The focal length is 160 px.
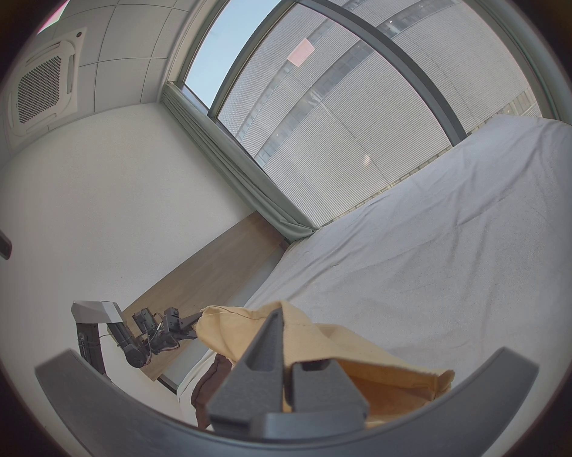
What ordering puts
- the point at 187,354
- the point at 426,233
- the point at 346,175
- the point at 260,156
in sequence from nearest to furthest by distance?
the point at 426,233
the point at 187,354
the point at 346,175
the point at 260,156

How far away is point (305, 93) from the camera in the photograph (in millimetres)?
969

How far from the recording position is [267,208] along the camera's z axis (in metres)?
1.375

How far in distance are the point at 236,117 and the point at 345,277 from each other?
5.413 feet

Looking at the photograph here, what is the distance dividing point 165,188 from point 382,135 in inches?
66.85

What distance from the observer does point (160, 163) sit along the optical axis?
1.131 metres

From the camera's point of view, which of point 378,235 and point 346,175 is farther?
point 346,175

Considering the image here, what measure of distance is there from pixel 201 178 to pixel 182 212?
0.415 m

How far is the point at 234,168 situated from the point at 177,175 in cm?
53.0

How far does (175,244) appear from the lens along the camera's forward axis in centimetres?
96.5

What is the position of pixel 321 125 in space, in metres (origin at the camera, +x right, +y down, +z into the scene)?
(0.268, -0.781, 1.049)

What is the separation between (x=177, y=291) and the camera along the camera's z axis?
803 mm

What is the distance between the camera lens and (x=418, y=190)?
1.970ft

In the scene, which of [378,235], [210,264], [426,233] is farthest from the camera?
[210,264]

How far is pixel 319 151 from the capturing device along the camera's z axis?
1.149 m

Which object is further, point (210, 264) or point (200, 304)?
point (210, 264)

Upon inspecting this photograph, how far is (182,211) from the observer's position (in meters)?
1.101

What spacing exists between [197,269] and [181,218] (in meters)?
0.434

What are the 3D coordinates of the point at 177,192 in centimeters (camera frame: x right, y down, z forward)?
(-90.8, -30.1, 113.7)

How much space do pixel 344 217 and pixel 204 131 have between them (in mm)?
1519

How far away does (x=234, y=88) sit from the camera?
3.840 ft

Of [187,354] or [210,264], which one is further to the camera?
[210,264]

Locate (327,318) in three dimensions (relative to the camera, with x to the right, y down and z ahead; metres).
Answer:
(0.123, 0.264, 0.418)
